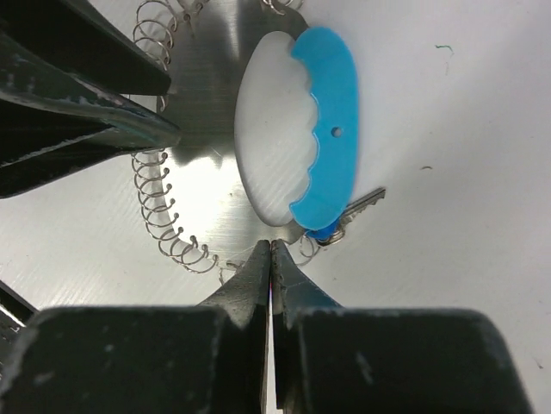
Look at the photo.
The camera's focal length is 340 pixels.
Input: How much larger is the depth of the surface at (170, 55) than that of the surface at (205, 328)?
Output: 16.8 centimetres
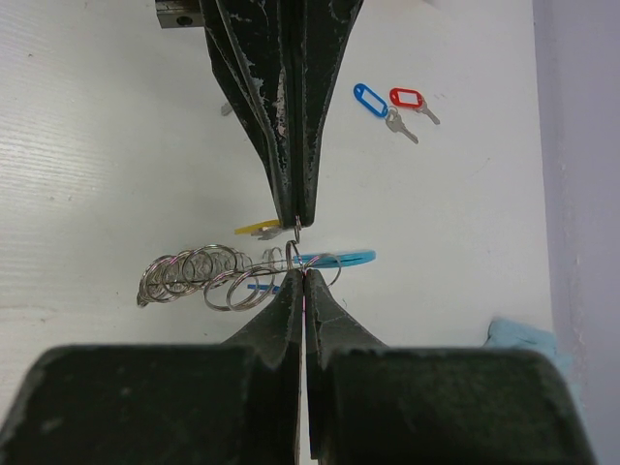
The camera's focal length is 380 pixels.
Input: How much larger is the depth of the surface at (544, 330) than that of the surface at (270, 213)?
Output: 15.6 centimetres
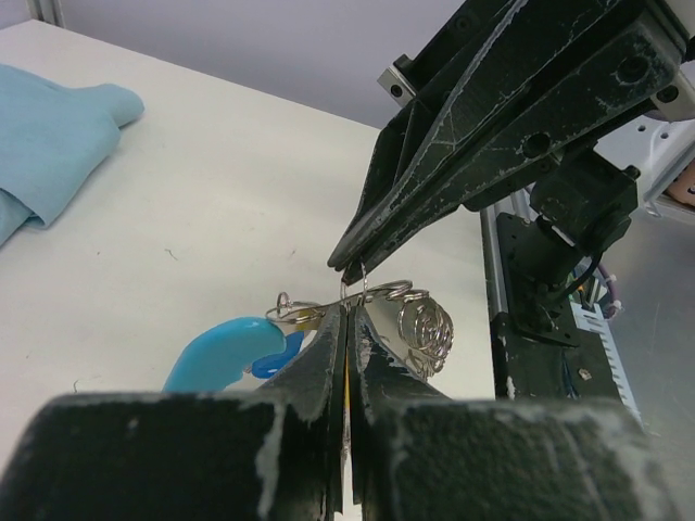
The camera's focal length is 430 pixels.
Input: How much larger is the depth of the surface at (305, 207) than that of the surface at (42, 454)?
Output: 44.1 centimetres
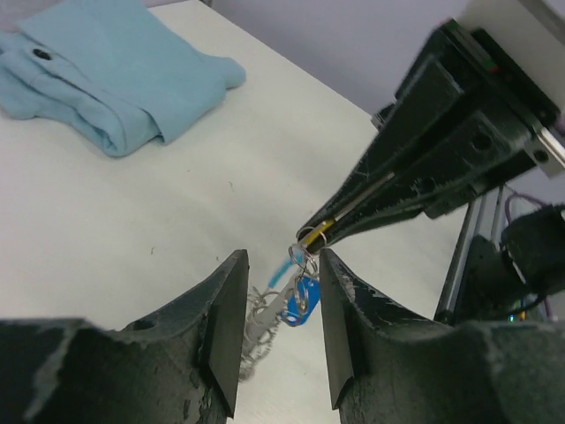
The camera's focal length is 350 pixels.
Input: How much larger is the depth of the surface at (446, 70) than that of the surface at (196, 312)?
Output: 5.3 centimetres
